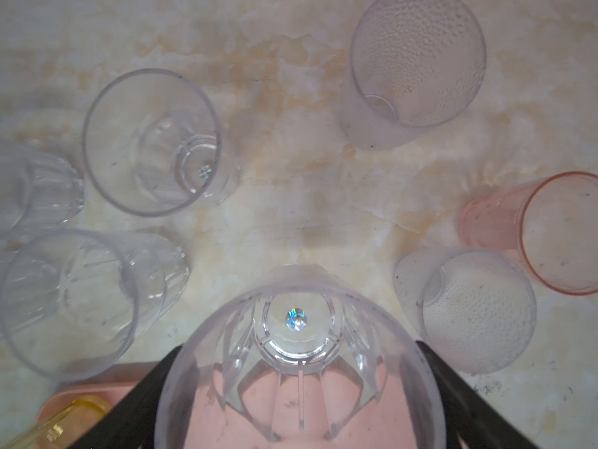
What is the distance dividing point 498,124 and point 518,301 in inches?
6.22

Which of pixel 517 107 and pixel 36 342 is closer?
pixel 36 342

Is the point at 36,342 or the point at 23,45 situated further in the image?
the point at 23,45

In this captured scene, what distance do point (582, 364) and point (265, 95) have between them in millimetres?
380

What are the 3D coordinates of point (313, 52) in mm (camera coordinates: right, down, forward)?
(13, -155, 234)

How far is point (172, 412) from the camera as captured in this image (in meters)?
0.07

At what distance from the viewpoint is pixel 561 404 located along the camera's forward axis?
0.787 feet

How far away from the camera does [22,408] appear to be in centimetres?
24.7

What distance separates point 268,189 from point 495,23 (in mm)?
263

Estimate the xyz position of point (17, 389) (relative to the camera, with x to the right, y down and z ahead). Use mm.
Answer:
(-268, 147, 247)

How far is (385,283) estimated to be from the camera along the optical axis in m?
0.24

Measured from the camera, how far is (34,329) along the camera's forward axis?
167 mm

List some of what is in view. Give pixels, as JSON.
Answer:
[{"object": "pinkish glass", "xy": [572, 233]}, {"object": "clear faceted glass", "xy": [301, 373]}]

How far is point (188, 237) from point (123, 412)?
18.7 centimetres

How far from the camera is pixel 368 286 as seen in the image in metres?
0.24

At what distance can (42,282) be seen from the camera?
17.2cm

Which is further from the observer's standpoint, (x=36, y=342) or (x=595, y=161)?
(x=595, y=161)

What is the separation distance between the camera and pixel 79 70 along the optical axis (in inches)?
9.31
